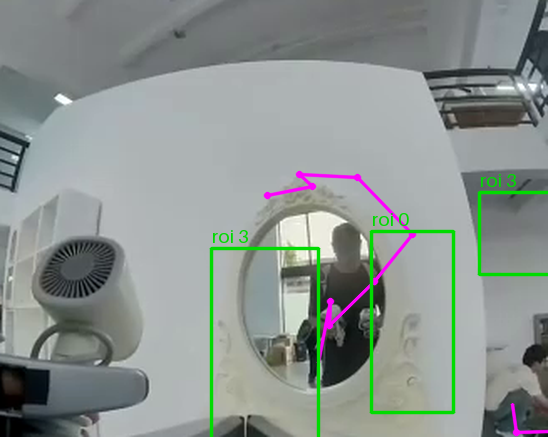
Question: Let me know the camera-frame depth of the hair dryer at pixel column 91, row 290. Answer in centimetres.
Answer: 13.2 cm

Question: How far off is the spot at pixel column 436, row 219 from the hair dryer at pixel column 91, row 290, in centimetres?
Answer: 79.6 cm

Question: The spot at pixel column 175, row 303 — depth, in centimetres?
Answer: 89.2 cm

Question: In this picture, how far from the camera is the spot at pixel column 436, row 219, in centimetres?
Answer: 67.8 cm

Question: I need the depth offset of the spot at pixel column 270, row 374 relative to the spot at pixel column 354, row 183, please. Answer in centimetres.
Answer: -12.2 cm

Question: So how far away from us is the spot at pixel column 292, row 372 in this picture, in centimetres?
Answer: 67.5 cm

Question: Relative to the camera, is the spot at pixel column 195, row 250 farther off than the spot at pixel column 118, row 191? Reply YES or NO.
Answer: NO

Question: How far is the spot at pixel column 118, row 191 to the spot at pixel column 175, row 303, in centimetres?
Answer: 81.6 cm

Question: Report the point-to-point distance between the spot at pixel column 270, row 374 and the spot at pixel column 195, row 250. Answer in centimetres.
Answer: 53.6 cm

